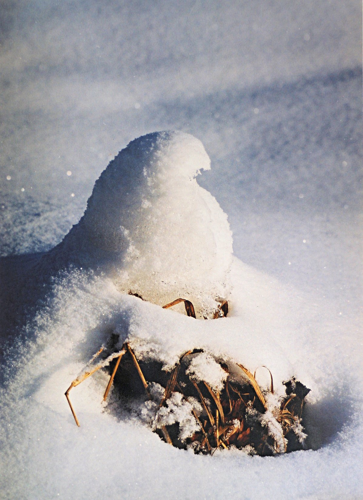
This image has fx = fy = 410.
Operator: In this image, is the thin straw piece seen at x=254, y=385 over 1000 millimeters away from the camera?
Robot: nope
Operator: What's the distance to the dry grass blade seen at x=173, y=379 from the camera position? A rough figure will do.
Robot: The dry grass blade seen at x=173, y=379 sits about 505 millimeters away.
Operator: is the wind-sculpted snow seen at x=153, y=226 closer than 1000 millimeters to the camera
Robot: yep
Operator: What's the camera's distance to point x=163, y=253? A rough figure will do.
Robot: Roughly 570 millimeters.
